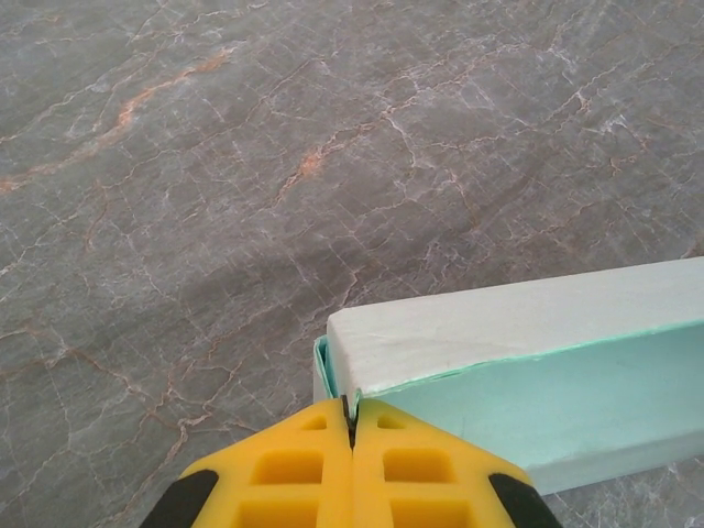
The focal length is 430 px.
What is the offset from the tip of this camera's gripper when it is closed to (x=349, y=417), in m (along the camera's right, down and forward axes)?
(-0.001, -0.005, -0.011)

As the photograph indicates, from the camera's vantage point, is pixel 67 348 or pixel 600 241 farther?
pixel 600 241

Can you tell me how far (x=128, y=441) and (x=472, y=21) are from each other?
346 millimetres

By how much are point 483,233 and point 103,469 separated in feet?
0.707

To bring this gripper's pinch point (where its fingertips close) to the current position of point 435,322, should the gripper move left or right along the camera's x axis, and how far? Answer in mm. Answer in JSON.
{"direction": "right", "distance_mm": 20}

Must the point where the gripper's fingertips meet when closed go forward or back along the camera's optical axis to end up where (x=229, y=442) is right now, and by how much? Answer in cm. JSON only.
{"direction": "forward", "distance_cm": 9.3}

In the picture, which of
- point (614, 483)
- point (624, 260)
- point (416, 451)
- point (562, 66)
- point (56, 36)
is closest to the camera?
point (416, 451)

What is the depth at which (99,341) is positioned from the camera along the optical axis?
0.199 meters

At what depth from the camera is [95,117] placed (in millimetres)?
251

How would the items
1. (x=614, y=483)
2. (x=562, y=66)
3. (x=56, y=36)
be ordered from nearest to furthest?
1. (x=614, y=483)
2. (x=56, y=36)
3. (x=562, y=66)

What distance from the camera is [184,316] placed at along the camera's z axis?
0.682 ft

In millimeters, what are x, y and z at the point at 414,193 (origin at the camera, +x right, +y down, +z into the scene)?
(39, -42, 250)

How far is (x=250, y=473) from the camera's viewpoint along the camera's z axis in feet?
0.211

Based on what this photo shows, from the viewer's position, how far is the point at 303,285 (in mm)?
220

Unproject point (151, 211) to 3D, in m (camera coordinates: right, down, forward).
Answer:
(-0.104, -0.028, 0.229)

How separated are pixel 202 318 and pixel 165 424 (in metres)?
0.049

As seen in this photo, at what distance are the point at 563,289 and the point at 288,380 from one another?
129 millimetres

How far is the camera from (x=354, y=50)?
0.295 metres

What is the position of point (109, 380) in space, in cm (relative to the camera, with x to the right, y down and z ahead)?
(-10.6, 5.2, 19.2)

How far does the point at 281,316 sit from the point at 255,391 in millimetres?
37

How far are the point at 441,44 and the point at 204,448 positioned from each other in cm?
29.4

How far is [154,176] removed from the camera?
9.38 inches

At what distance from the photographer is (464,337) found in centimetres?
9.8

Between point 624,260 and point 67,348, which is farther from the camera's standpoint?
point 624,260

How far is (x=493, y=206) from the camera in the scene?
252 millimetres

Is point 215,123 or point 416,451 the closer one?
point 416,451

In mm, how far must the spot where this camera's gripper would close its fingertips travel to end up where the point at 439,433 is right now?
24
